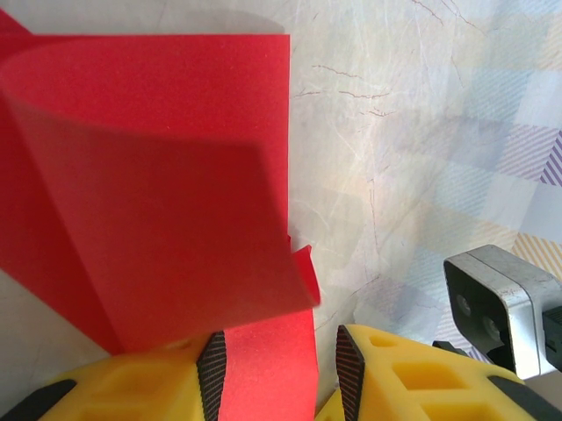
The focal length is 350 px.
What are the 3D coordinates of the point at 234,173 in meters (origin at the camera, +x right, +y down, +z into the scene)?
(-0.009, -0.009, 0.078)

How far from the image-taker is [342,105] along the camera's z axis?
0.332 ft

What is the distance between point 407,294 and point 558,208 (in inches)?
18.41

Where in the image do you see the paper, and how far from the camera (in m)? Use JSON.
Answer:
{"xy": [159, 175], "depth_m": 0.066}

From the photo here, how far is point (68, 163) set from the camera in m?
0.055

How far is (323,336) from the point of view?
0.471 feet

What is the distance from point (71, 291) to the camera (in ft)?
0.202

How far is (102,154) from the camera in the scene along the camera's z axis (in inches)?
2.27

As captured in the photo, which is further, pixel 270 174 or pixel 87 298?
pixel 270 174

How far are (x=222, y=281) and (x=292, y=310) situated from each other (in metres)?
0.035

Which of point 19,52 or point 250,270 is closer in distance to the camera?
point 19,52

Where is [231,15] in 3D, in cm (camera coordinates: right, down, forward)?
(-0.9, -3.8, 6.6)

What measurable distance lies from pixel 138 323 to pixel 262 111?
0.175 feet

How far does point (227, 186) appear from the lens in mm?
78

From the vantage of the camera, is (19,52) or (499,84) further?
(499,84)

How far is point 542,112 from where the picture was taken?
13.39 inches

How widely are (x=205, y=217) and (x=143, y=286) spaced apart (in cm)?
1.9

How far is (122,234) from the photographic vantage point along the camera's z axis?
64mm
